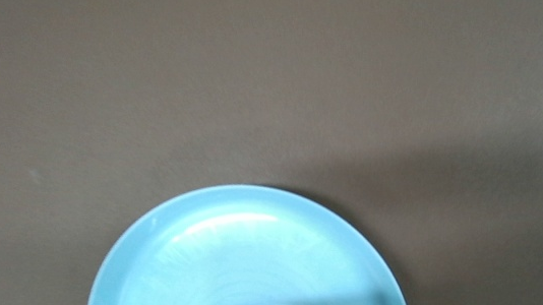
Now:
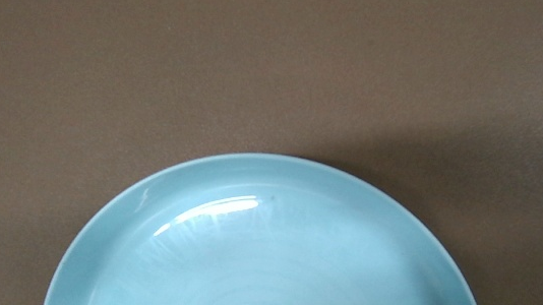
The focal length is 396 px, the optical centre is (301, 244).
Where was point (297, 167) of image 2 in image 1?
[271, 194]
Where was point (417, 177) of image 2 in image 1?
[362, 198]
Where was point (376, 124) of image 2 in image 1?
[331, 160]
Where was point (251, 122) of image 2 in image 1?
[239, 160]
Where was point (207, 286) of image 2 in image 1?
[209, 281]
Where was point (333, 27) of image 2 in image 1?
[297, 91]
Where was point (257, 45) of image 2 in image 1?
[242, 104]
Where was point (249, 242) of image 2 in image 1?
[239, 248]
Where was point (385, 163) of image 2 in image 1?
[338, 188]
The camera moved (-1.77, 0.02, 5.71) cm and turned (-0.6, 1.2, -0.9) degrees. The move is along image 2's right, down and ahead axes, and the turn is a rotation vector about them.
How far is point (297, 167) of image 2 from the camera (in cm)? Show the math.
Match in image 1: (271, 194)
Lens distortion: small
Corrected for the turn = (271, 194) rotated by (0.6, -1.2, 0.9) degrees = (263, 189)
Shift in x = 263 − 297 = -34 px
Pixels from centre = 263 − 301 = -38 px
Depth = (focal length × move right − pixels from centre × move ahead) ÷ shift = (396 × (-1.77) − (-38) × 5.71) ÷ (-34) = (-700.92 − (-216.98)) ÷ (-34) = -483.94 ÷ (-34) = 14.2 cm
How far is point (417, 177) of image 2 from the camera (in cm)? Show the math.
Match in image 1: (362, 198)
Lens distortion: small
Corrected for the turn = (362, 198) rotated by (0.6, -1.2, 0.9) degrees = (354, 195)
Shift in x = 354 − 417 = -63 px
Pixels from centre = 354 − 301 = 53 px
Depth = (focal length × move right − pixels from centre × move ahead) ÷ shift = (396 × (-1.77) − 53 × 5.71) ÷ (-63) = (-700.92 − 302.63) ÷ (-63) = -1003.55 ÷ (-63) = 15.9 cm
